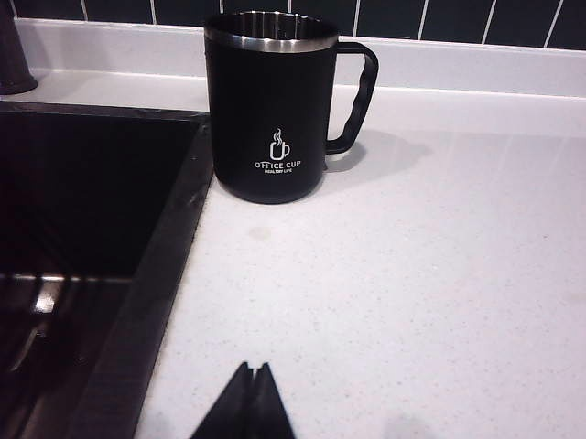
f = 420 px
From the viewpoint of this shot, is the mug at (265, 105) under 400 mm away? yes
From the camera, how far is the white speckled table at (411, 273)? Tell me briefly. Maybe 246 mm.
Looking at this photo, would you say the spot at (110, 162) is nearer to the camera than the spot at (326, 114)? no
So how much further back is the spot at (93, 228) than the spot at (165, 365), then? Answer in a sentence. The spot at (93, 228) sits 271 mm further back.
distance from camera to the spot at (150, 19)? Answer in a sentence. It's roughly 481 mm from the lens.
What's the z-distance of the spot at (123, 323) from the camera? Answer in a sentence. It's roughly 198 mm from the lens.
